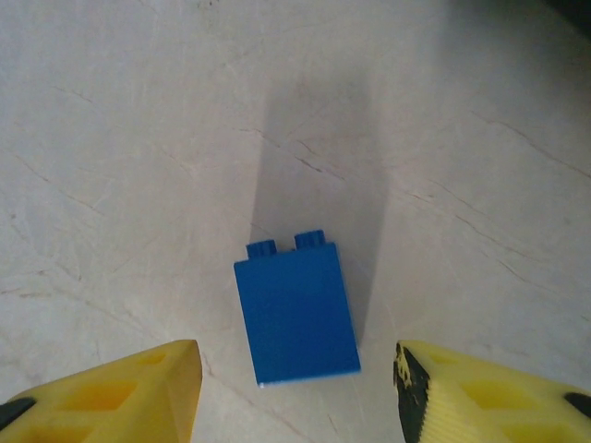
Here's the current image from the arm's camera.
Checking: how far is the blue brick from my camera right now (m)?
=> 0.107 m.
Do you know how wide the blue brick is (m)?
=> 0.032 m.
